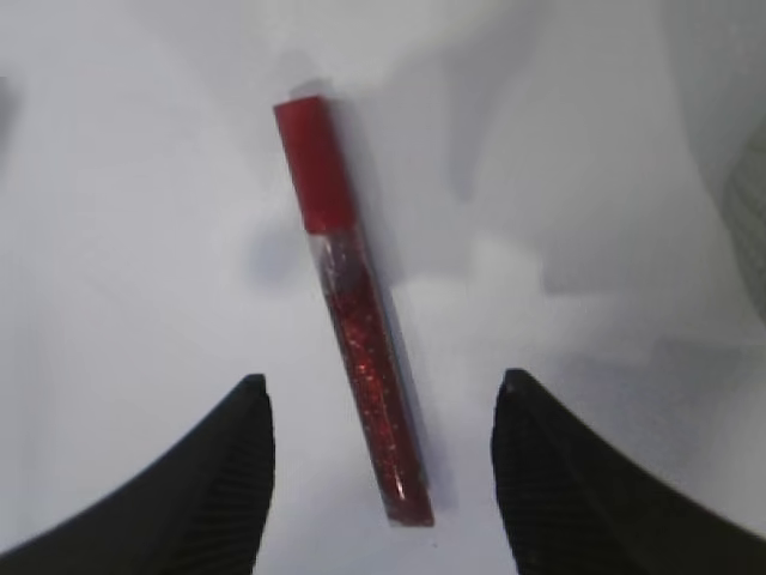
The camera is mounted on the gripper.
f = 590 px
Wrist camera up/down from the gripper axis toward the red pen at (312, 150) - up
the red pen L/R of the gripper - left
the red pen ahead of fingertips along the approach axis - 0.04 meters
